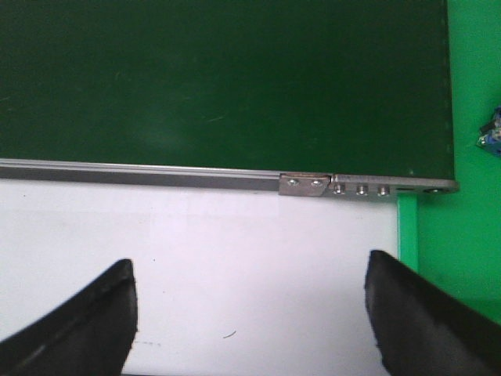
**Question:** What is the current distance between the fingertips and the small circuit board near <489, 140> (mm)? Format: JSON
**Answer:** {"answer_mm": 271}

